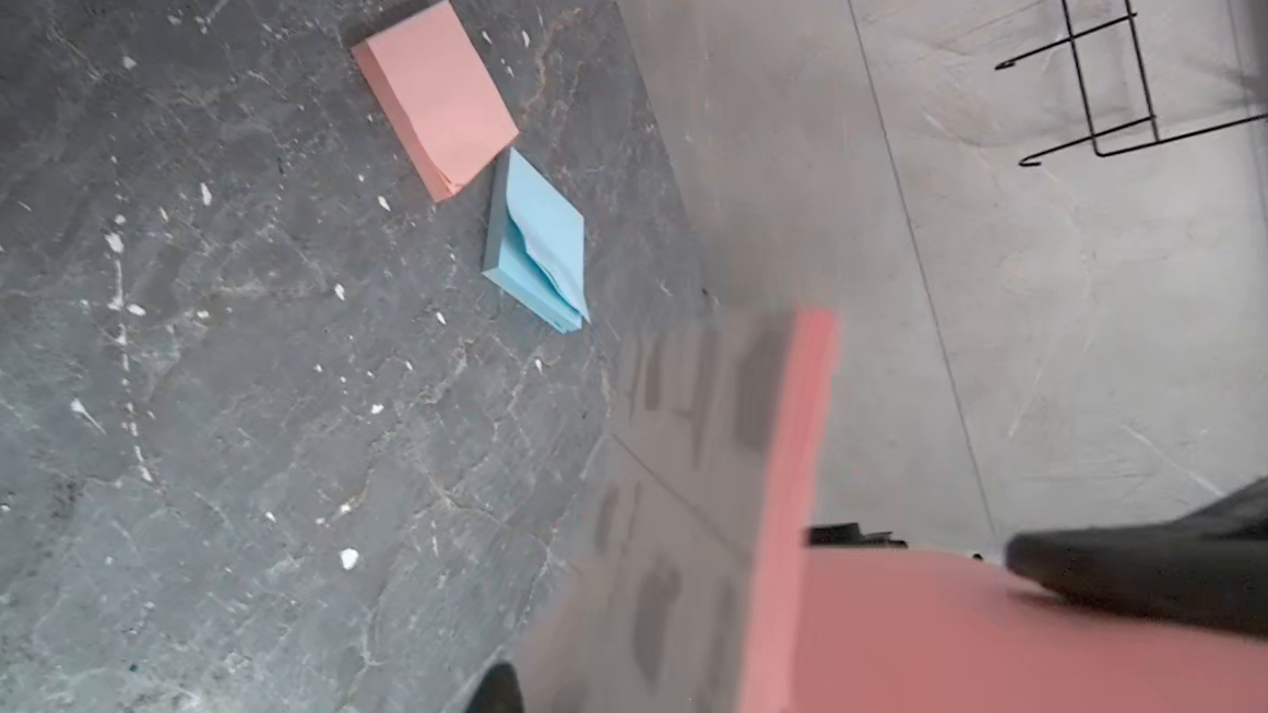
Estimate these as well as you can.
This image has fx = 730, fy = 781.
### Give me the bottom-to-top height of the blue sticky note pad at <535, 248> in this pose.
roughly 0.8 inches

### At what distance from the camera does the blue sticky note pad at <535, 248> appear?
roughly 16.1 inches

